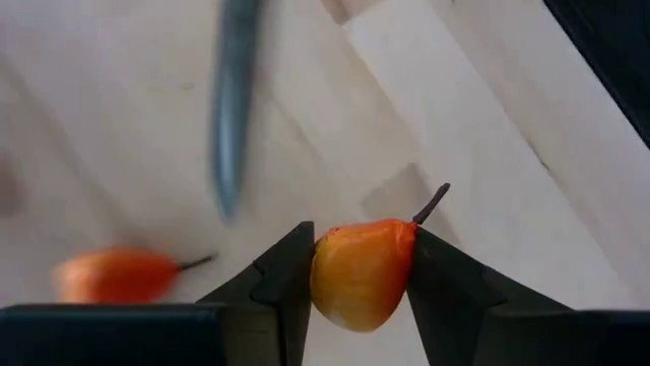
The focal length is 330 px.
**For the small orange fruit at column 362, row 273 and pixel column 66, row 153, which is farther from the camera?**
pixel column 66, row 153

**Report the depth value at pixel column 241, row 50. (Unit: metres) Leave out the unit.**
0.144

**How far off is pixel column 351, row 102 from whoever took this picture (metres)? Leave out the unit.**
0.149

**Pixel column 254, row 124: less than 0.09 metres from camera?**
No.

